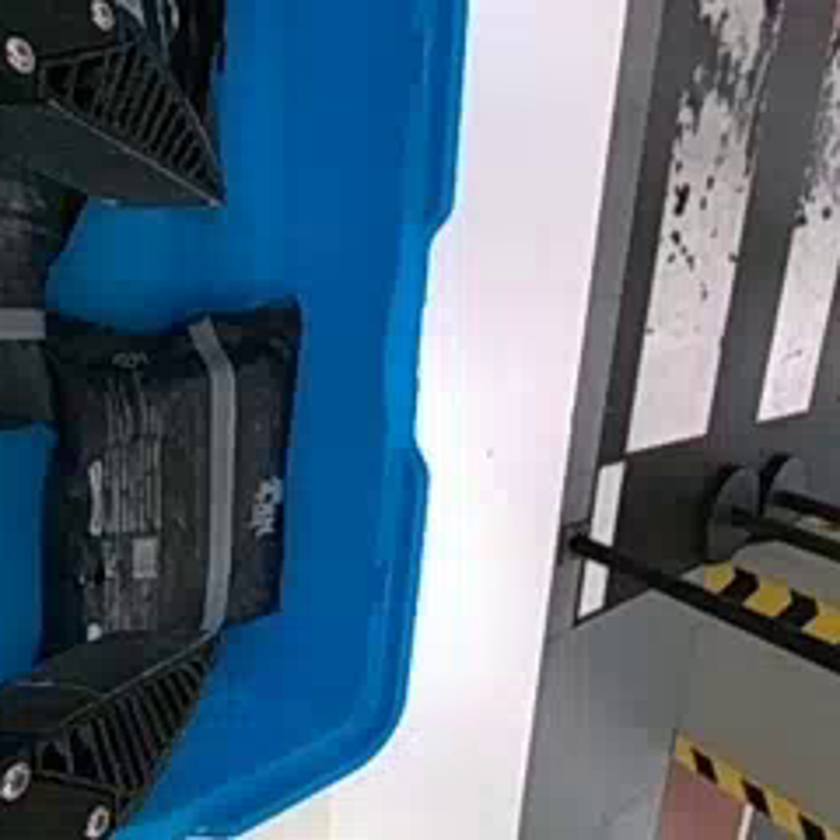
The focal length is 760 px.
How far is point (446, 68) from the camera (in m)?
0.23
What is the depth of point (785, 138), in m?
2.10
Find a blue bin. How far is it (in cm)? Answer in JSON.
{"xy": [341, 78], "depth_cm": 24.6}
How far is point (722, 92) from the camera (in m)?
1.82
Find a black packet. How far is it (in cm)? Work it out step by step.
Location: (169, 400)
Edge pixels: (50, 479), (285, 479)
Size in pixels = 285 - 50 = 235 px
Physical size ≈ 7.5 cm
Distance from the camera = focal length * physical size / size in pixels = 760 * 7.5 / 235 = 24.3 cm
